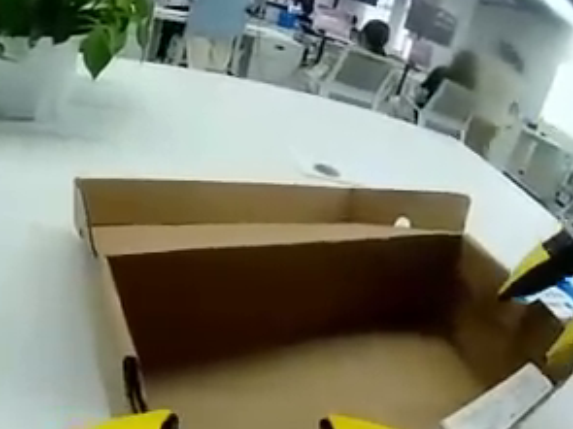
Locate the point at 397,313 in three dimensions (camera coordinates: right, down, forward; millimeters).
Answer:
(98, 86, 344)

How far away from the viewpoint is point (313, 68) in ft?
9.638

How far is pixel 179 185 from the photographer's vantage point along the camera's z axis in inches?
13.82

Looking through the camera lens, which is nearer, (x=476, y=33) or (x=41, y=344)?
(x=41, y=344)

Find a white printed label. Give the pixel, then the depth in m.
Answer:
[494,412], 0.194 m

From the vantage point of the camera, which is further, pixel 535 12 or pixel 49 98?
pixel 535 12

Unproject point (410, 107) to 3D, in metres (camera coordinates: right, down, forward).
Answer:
(0.972, -0.825, 3.006)

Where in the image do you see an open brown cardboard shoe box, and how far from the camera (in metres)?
(270, 305), 0.264 metres

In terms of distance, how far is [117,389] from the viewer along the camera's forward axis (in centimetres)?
20.6

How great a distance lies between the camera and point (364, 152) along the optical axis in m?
0.772

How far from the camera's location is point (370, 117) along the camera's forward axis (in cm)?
109.3

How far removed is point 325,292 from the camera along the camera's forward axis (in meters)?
0.284

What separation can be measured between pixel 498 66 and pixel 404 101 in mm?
1211

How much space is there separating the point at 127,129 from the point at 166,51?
2.934 m

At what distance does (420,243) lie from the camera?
1.023ft

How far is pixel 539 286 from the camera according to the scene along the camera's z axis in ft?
0.841

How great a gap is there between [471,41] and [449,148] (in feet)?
16.353

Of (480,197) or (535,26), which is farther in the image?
(535,26)

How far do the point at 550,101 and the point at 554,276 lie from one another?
16.592ft
